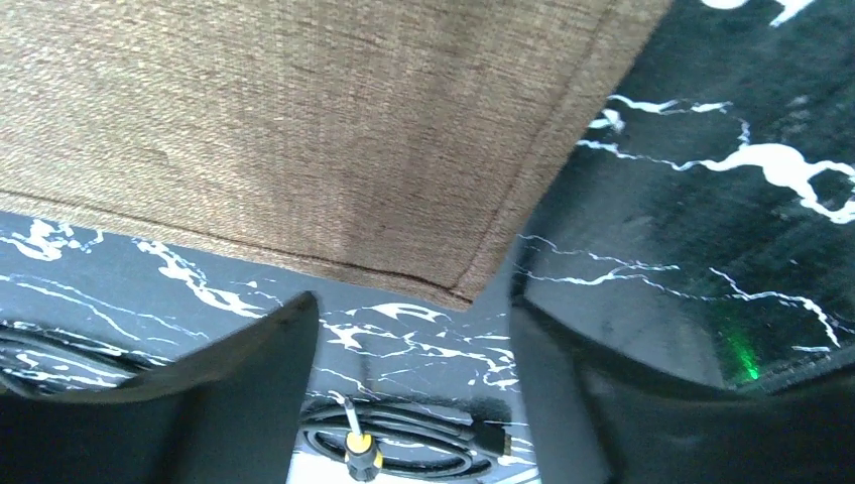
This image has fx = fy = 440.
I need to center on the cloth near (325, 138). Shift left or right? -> left
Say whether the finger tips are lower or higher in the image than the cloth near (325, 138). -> lower
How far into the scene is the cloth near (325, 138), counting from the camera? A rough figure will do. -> 10 cm
